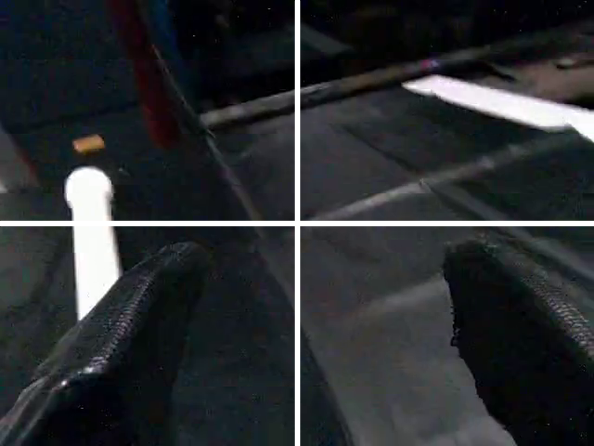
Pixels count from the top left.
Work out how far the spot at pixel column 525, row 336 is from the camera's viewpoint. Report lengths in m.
0.066
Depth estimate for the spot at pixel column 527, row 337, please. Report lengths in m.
0.066
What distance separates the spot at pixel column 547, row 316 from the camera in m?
0.062
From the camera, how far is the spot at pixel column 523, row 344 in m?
0.067
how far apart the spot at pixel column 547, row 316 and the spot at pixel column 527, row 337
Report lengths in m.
0.006
